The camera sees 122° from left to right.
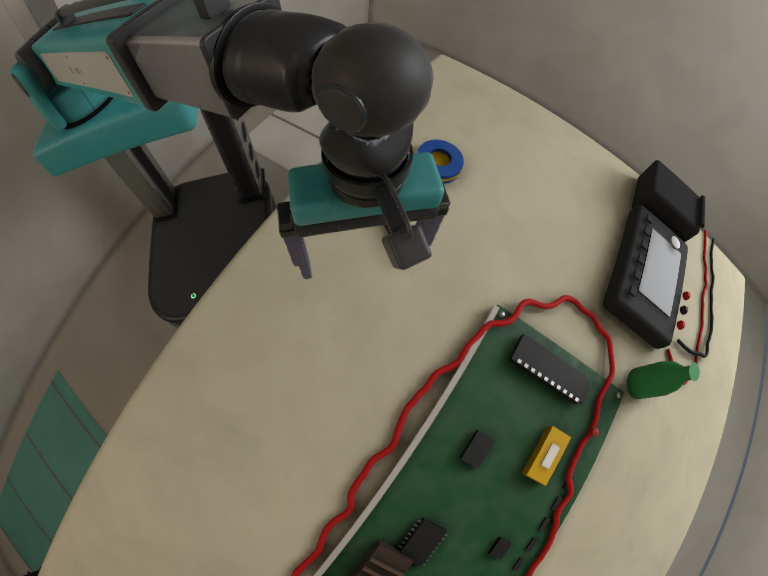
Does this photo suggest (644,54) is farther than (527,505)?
Yes

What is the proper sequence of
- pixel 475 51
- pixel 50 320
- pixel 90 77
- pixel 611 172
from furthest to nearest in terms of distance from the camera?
pixel 475 51, pixel 50 320, pixel 611 172, pixel 90 77

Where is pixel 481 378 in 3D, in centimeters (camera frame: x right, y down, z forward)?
(16.4, 15.2, 57.9)

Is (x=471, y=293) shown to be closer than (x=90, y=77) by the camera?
No

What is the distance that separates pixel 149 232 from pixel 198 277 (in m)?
0.617

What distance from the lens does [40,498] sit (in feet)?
3.075

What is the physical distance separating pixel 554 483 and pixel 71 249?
1830 mm

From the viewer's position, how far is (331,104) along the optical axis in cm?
17.8

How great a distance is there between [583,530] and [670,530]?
0.912 ft

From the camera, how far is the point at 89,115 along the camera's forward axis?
17.11 inches

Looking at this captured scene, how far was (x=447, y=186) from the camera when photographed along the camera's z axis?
0.715 meters

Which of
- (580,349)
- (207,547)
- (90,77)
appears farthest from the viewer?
(580,349)

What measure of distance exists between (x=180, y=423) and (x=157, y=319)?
3.219ft

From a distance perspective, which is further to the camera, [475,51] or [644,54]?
[475,51]

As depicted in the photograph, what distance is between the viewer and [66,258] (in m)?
1.129

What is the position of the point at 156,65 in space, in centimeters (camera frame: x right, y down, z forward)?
(-18.4, -18.0, 21.2)

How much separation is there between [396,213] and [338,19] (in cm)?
223.2

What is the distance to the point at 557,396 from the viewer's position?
0.576 meters

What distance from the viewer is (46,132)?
1.384 feet

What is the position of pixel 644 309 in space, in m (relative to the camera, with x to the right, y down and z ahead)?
(0.530, 0.044, 0.600)

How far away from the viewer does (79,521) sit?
1.390ft

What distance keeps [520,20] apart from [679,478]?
2110 mm

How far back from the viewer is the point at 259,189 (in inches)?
45.80
